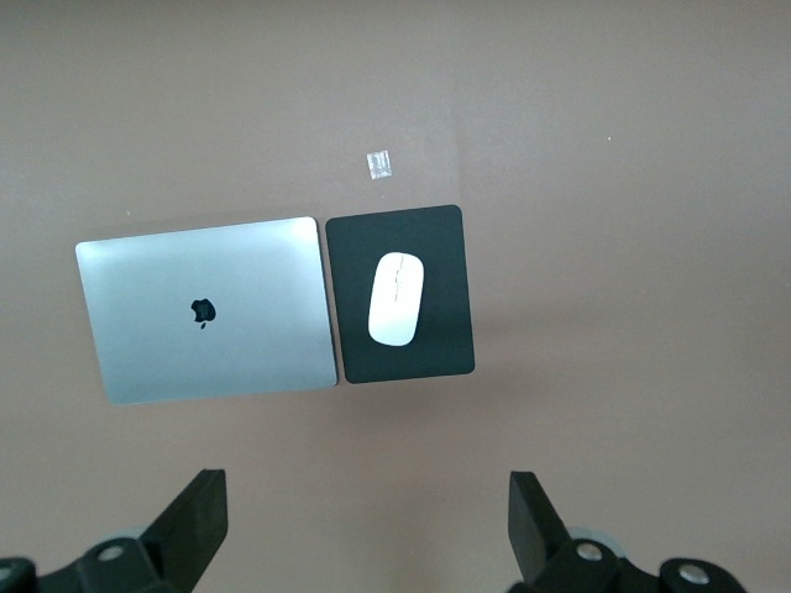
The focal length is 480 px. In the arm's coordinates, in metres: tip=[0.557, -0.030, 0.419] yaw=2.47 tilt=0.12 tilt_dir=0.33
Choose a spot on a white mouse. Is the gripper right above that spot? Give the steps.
White mouse: at (397, 290)
Where the gripper would land: (413, 288)
Gap right in the picture: about -0.019 m
Gap up in the picture: about -0.004 m
Picture right, in the arm's axes = (cos(yaw), sin(yaw)) = (cos(2.47), sin(2.47)) = (-0.783, 0.622)
Picture up, in the arm's axes = (-sin(yaw), cos(yaw)) = (-0.622, -0.783)
Move = gap right * picture right + gap up * picture up = -0.019 * (-0.783, 0.622) + (-0.004) * (-0.622, -0.783) = (0.017, -0.009) m
Goal = tip + move = (0.557, -0.030) + (0.017, -0.009) = (0.574, -0.039) m
Length of the move = sqrt(0.017^2 + (-0.009)^2) = 0.019 m
Lined up (within 0.02 m)? 0.019 < 0.02, so yes
